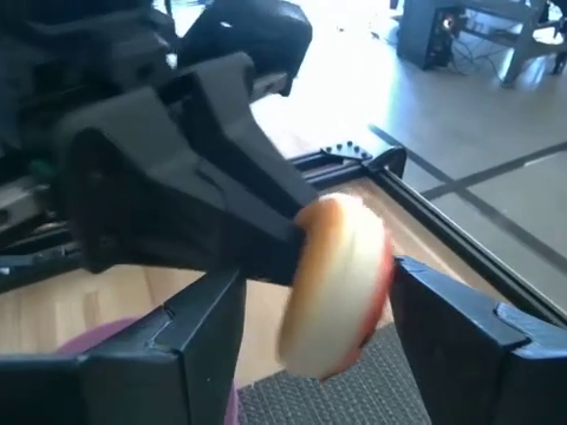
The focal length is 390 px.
How far apart are the fingertips and the donut seen at (333,283)? Reply in plain English.
Answer: 1.7 centimetres, roughly.
